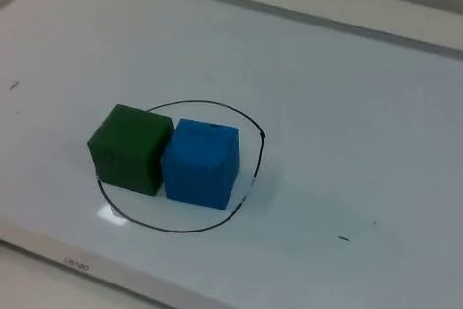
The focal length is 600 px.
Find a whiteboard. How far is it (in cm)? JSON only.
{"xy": [368, 236], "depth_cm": 47.6}
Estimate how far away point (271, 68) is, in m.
0.618
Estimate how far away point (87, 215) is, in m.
0.487
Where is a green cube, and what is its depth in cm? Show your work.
Pixel: (128, 144)
Opposite edges: (119, 186), (138, 110)
Size in pixels = sqrt((138 - 119)^2 + (186 - 110)^2) = 78 px
Actual size: about 6.5 cm
Depth = focal length * actual size / size in pixels = 600 * 6.5 / 78 = 50.0 cm
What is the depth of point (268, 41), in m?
0.648
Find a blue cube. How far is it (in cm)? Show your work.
Pixel: (202, 153)
Opposite edges: (193, 203), (207, 124)
Size in pixels = sqrt((207 - 193)^2 + (203 - 124)^2) = 80 px
Actual size: about 6.5 cm
Depth = focal length * actual size / size in pixels = 600 * 6.5 / 80 = 48.8 cm
